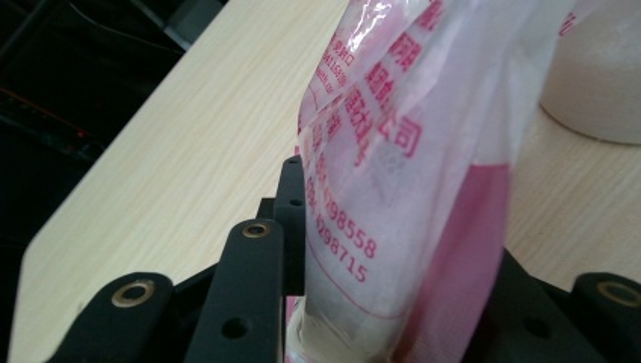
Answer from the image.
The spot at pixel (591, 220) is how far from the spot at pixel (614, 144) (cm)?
3.3
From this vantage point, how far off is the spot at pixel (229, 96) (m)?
0.319
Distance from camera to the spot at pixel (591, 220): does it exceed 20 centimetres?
No
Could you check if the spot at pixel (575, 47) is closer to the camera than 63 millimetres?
No
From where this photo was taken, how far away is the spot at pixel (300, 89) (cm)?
25.9
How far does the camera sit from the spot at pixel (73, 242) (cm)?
37.0
